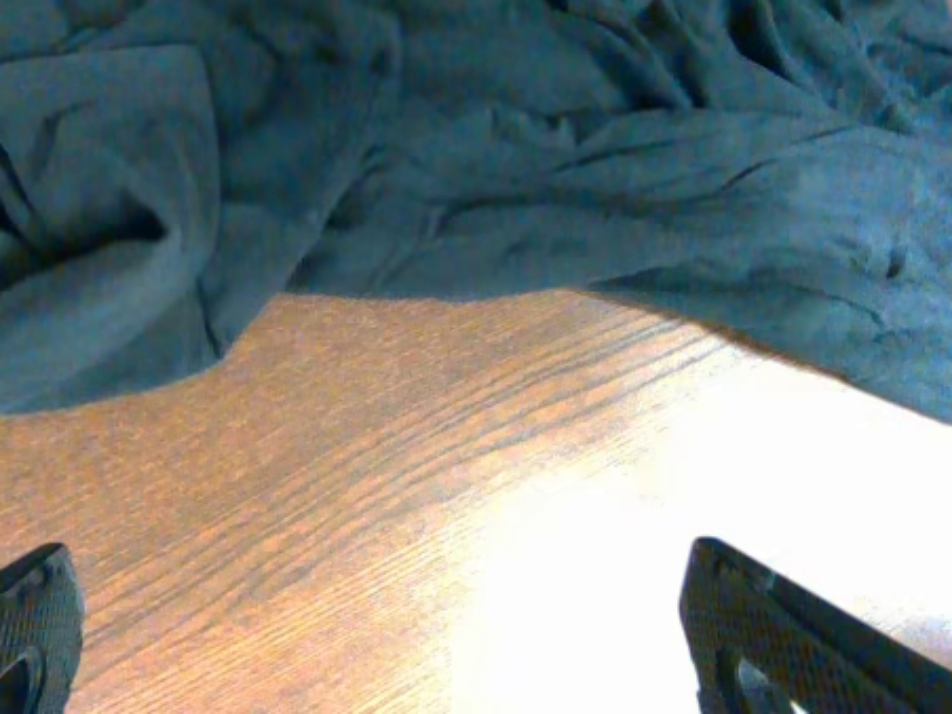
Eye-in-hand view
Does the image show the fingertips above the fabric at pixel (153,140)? no
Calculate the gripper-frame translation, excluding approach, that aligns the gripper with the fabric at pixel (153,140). left: 86 mm; up: 26 mm
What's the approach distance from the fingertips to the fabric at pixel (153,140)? 187 mm
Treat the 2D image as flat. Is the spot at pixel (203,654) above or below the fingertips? below
